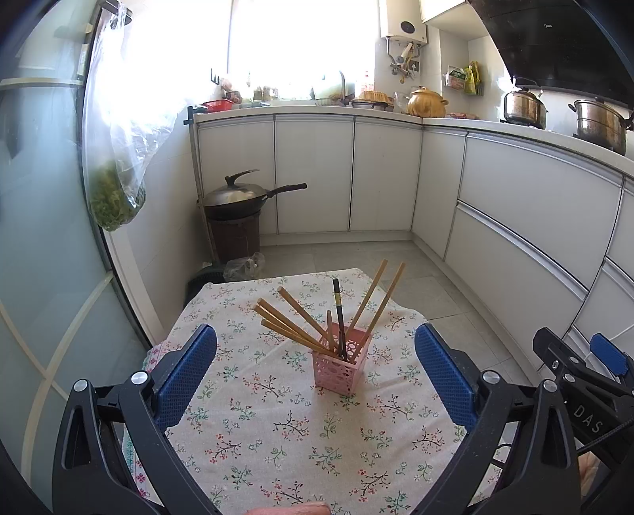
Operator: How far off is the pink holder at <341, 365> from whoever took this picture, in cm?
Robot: Somewhere near 31.9 cm.
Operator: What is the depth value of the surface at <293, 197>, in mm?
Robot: It's 1258 mm away.
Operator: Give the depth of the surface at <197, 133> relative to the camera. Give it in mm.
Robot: I'd say 1009 mm.
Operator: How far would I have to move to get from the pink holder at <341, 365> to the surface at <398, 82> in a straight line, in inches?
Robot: Around 76.1 in.
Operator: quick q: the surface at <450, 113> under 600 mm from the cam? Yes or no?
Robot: no
